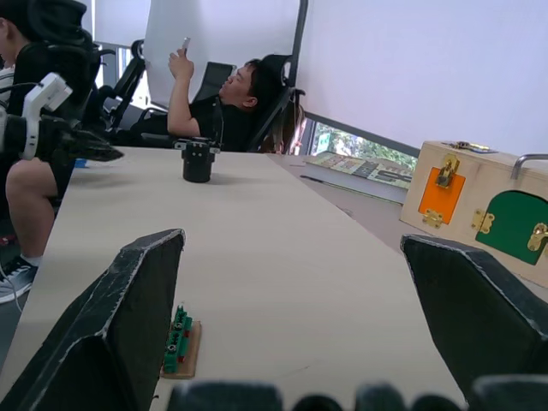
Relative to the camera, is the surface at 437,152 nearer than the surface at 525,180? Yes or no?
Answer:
No
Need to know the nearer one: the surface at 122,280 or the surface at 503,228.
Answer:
I'd say the surface at 122,280.
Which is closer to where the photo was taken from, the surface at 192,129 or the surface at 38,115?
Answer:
Should be the surface at 38,115.
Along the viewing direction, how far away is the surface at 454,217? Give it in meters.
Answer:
I'd say 0.465 m.
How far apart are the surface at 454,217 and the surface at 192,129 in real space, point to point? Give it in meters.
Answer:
Best guess: 1.002 m.
